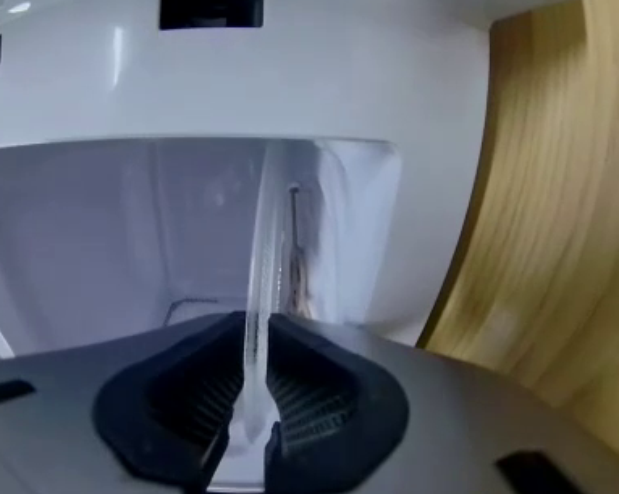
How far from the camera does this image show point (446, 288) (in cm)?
10.8

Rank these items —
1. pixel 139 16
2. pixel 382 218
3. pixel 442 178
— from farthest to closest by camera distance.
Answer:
pixel 382 218 → pixel 442 178 → pixel 139 16

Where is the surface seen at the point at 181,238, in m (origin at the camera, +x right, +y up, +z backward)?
(-0.191, 0.009, -0.336)

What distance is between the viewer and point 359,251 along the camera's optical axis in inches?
4.18

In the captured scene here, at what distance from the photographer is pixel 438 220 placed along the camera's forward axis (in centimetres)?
7.6

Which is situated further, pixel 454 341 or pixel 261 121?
pixel 454 341

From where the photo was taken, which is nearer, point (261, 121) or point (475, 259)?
point (261, 121)

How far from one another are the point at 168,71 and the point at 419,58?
0.073 m

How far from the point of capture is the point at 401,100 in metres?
0.066

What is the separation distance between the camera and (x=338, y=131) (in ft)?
0.216

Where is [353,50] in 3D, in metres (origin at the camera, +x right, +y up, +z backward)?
(0.015, 0.054, -0.055)

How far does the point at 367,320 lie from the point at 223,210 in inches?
11.02

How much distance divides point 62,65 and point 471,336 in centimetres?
17.4

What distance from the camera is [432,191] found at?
0.070 meters

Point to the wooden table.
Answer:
(600, 196)

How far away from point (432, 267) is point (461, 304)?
1.33 inches

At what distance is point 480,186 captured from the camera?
8.5cm

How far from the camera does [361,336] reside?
0.310 ft
